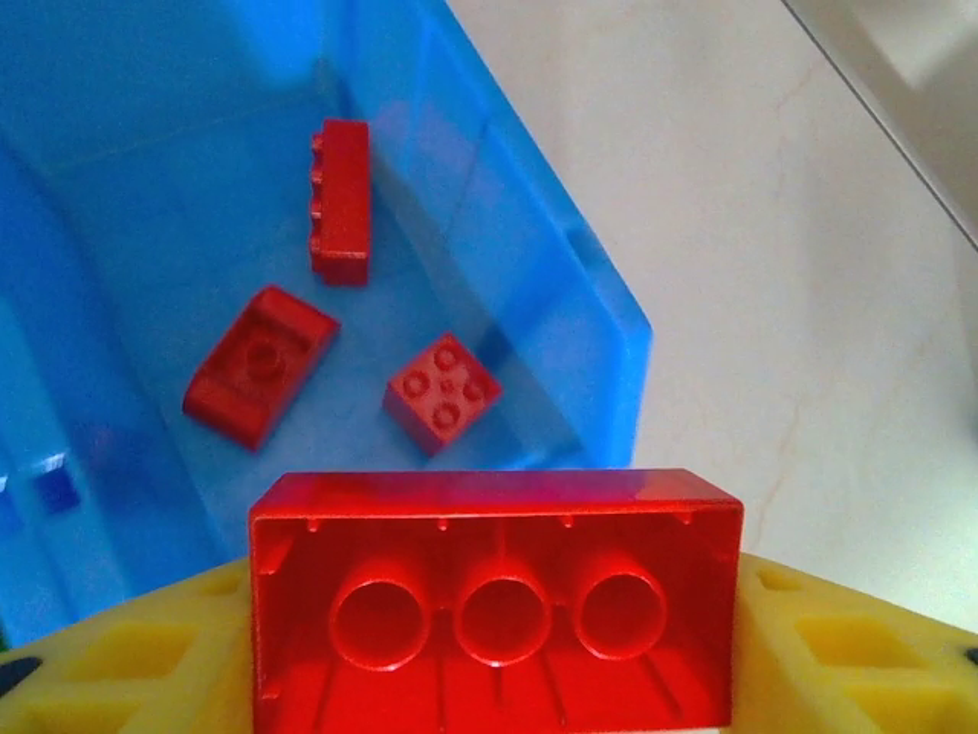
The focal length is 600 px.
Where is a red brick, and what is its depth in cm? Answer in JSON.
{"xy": [497, 587], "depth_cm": 7.7}
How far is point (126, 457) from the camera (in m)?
0.166
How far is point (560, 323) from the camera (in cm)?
19.6
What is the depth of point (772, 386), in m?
0.308
